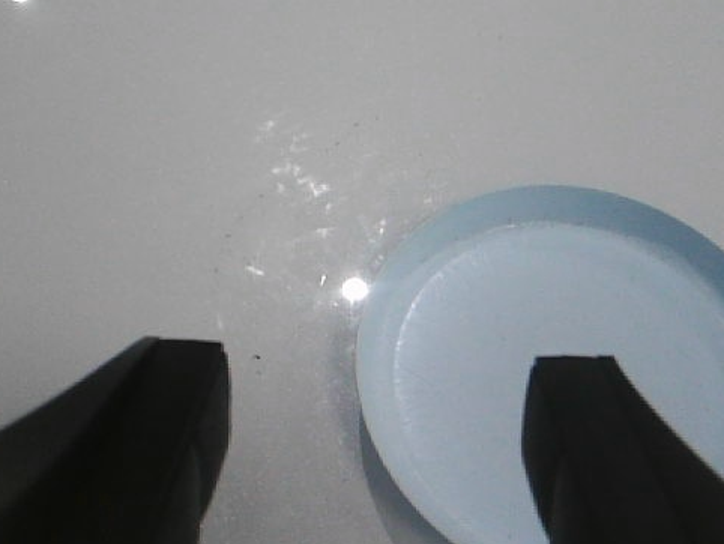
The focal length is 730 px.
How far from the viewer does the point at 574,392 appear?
0.102 m

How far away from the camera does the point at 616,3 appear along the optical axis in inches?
17.90

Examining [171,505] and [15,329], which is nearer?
[171,505]

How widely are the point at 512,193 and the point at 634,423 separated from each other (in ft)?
0.934

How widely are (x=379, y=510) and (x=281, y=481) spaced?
41 millimetres

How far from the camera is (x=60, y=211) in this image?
0.381 metres

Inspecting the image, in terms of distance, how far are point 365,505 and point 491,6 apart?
316 mm

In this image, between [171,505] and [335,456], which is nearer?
[171,505]

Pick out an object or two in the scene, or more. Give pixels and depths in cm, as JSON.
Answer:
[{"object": "plate", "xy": [553, 302], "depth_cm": 34.3}]

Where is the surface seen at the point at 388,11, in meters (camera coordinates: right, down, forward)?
(0.017, -0.165, 0.458)

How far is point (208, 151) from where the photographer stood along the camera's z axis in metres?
0.400

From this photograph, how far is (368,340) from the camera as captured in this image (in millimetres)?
327

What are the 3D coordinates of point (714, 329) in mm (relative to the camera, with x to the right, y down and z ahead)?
(160, 26, 333)

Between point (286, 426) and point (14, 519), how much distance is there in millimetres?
246

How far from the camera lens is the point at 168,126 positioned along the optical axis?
41.1cm

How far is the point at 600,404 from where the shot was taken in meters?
0.099

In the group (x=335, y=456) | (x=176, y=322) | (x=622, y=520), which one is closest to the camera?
(x=622, y=520)

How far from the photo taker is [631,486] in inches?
3.32
